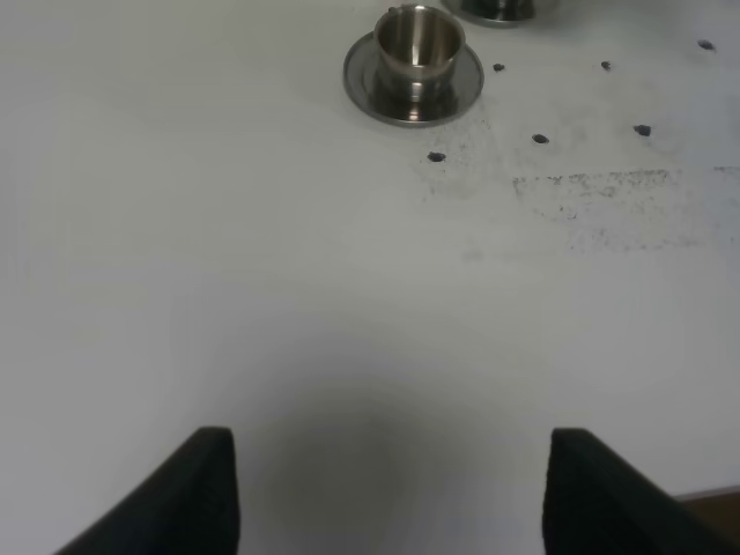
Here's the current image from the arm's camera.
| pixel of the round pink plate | no round pink plate visible |
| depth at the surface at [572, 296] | 39.7 centimetres |
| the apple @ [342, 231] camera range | not found |
